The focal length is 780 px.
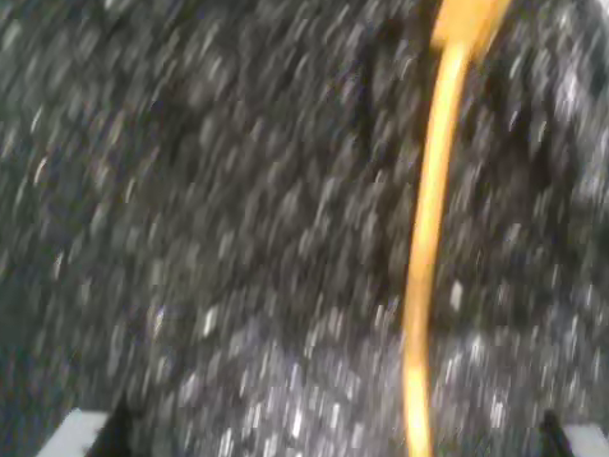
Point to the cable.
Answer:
[429,269]

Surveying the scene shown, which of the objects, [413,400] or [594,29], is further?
[413,400]

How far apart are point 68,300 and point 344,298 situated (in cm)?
7.1

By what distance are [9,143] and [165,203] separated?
4.0 centimetres

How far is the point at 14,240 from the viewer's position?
20.0 cm

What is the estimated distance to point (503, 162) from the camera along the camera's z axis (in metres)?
0.191

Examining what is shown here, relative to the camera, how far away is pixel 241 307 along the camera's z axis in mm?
203

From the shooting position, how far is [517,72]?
185mm

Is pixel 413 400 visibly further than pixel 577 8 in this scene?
Yes

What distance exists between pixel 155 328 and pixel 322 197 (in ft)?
0.184

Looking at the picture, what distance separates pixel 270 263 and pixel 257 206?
15 mm

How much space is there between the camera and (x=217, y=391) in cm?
20.9

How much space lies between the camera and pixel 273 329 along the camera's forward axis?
0.205 meters

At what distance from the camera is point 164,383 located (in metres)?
0.209

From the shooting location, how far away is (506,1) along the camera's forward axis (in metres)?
0.181

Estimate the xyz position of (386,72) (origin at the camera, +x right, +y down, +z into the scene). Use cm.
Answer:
(2.0, -3.7, 18.6)

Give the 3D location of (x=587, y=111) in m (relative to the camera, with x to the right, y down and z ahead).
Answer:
(0.068, -0.028, 0.187)
